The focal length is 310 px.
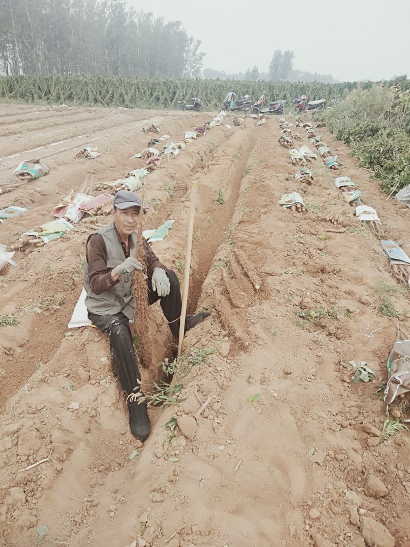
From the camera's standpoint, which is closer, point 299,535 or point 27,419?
point 299,535

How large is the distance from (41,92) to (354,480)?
26.4 m

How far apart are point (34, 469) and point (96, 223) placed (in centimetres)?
408

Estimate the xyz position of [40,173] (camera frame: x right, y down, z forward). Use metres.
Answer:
(-4.01, -2.44, 7.55)

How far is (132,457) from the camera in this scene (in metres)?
2.20

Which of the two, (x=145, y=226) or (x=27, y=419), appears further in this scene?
(x=145, y=226)

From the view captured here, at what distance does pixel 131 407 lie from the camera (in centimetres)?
236

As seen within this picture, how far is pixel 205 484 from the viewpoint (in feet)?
5.94

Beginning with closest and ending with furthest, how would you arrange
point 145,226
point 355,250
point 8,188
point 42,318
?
1. point 42,318
2. point 355,250
3. point 145,226
4. point 8,188

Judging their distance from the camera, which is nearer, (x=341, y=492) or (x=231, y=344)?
(x=341, y=492)

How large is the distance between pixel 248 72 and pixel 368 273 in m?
86.0

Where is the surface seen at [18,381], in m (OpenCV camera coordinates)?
(-1.72, 1.00, 2.85)

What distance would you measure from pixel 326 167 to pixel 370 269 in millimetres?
5346

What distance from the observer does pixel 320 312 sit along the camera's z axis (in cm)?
310

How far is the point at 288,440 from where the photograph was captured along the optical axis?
6.65 ft

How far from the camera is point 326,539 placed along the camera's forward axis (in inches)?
61.8

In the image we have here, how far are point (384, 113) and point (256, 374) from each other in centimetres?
1302

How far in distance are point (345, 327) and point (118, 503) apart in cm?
233

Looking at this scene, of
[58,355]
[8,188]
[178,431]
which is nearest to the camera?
[178,431]

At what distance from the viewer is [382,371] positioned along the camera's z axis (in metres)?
2.47

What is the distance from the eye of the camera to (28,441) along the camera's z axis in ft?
6.64

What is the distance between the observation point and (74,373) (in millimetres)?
2520

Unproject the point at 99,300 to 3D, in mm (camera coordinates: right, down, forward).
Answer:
(-885, 223, 2588)
